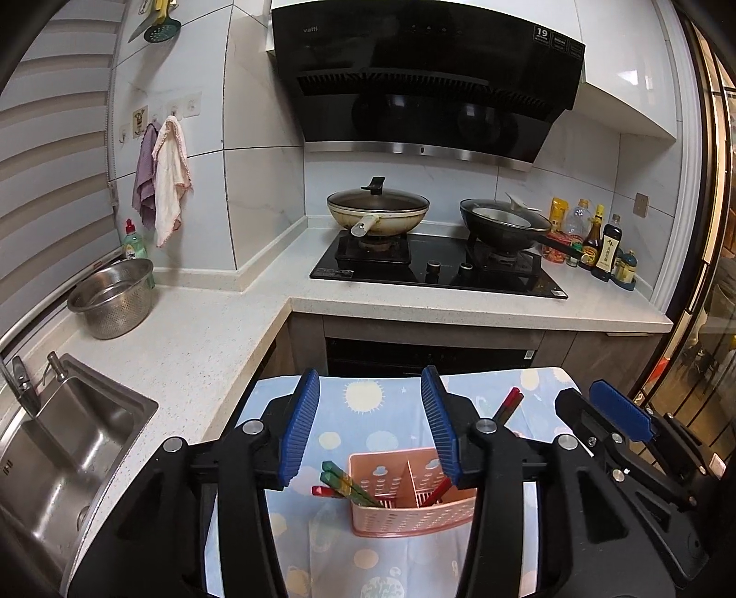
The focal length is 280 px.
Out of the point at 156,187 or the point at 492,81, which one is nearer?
the point at 156,187

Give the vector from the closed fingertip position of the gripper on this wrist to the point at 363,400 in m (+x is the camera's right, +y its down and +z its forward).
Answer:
(-0.010, 0.140, 0.332)

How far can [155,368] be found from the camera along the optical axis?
41.5cm

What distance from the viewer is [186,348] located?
475mm

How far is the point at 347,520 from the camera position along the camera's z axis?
286 millimetres

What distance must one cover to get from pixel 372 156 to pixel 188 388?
1.001 meters

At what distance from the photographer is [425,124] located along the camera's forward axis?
0.837 meters

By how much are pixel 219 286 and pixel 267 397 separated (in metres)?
0.364

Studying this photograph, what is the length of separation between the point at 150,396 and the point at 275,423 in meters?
0.455

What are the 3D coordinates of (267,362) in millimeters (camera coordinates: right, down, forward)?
(-209, 132, 549)

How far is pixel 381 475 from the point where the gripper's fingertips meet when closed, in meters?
0.214

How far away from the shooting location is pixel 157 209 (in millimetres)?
512

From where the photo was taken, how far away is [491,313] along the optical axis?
2.077 feet

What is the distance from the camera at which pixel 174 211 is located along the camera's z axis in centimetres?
54.3

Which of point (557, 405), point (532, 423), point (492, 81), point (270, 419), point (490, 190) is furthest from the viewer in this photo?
point (490, 190)

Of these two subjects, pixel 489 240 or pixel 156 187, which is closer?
pixel 156 187

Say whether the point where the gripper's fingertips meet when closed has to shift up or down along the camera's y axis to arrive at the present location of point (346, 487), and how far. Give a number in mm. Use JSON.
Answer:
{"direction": "down", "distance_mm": 99}

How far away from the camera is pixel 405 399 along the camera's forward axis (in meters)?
0.464

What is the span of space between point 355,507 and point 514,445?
204mm

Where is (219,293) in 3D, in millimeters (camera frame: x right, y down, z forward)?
(-391, -14, 666)

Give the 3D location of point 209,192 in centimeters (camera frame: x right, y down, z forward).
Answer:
(-37.9, -25.1, 56.0)

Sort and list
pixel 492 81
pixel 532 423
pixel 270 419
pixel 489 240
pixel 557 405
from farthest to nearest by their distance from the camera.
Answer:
pixel 489 240 → pixel 492 81 → pixel 532 423 → pixel 557 405 → pixel 270 419

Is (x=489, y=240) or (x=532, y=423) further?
(x=489, y=240)

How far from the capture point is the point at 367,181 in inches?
42.29

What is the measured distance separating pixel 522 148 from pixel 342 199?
0.702 m

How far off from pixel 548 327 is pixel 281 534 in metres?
0.731

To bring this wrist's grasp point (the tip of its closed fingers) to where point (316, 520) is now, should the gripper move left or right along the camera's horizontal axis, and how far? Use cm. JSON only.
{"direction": "left", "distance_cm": 6.8}
